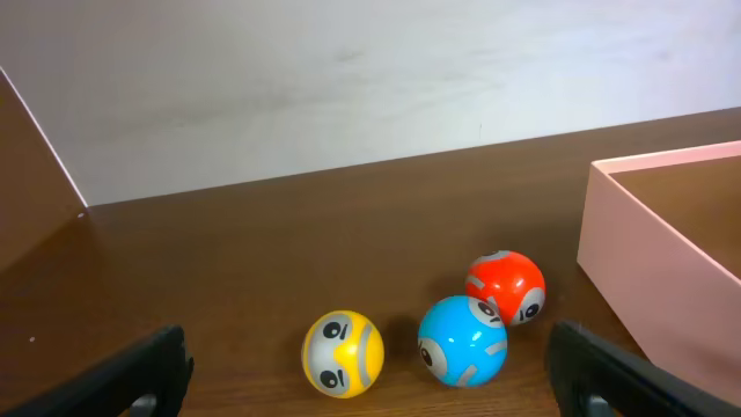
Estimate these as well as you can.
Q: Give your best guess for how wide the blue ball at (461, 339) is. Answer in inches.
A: 2.2 in, roughly.
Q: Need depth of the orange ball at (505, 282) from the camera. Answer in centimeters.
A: Close to 27.2 cm.
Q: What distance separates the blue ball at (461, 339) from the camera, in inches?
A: Around 9.2 in.
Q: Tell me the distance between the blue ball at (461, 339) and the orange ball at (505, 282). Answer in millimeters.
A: approx 64 mm
